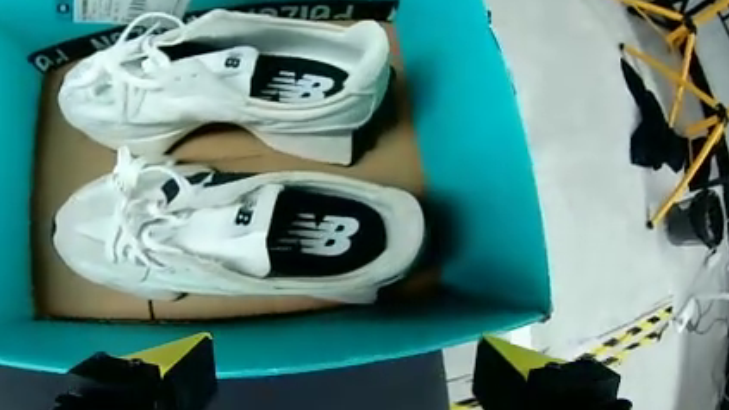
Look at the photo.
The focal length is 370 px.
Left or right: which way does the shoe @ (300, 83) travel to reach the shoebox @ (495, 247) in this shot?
right
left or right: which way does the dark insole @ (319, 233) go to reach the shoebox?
right
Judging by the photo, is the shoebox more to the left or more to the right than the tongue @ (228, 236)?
right
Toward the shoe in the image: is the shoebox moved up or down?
up
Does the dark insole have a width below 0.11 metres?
Yes
